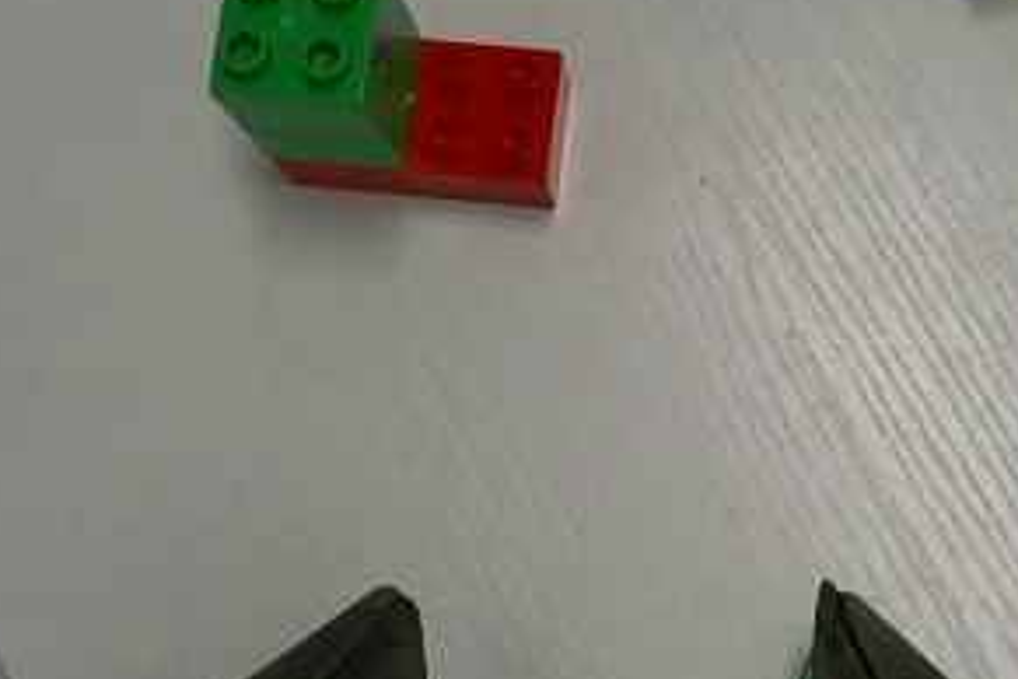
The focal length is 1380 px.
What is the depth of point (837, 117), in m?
0.326
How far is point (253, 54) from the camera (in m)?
0.271
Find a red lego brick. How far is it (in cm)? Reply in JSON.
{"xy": [488, 103], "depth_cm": 30.9}
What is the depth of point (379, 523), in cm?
31.7
